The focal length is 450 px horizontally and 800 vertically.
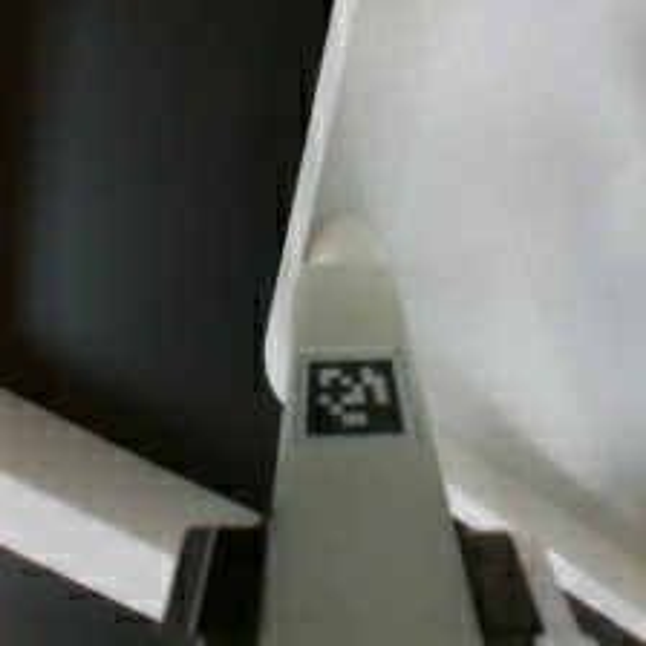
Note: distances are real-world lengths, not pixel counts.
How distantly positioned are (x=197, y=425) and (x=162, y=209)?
0.056m

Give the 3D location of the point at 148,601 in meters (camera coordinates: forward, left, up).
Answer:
(0.187, 0.073, -0.065)

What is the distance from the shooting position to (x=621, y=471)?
0.198 m

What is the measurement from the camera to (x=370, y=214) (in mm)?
181

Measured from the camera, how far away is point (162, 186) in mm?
184

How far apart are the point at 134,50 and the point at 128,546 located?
0.359 feet

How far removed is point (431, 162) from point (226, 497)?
124mm

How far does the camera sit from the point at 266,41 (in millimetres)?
171

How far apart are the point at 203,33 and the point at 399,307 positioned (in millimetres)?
99

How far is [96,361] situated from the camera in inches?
7.93

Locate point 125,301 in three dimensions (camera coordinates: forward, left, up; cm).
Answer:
(19.5, 8.6, 0.4)

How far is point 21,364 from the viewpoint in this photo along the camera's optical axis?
8.01 inches

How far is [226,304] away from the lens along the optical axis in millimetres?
193

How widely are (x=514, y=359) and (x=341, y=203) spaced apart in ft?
0.265

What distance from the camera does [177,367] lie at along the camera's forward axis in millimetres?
200

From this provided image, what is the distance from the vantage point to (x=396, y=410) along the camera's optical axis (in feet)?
0.320

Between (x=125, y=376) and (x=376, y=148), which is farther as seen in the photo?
(x=125, y=376)

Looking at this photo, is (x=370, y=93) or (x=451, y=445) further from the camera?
(x=451, y=445)

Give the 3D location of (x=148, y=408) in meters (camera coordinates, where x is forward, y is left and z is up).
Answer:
(0.204, 0.080, -0.023)

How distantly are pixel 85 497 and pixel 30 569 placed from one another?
0.227 ft
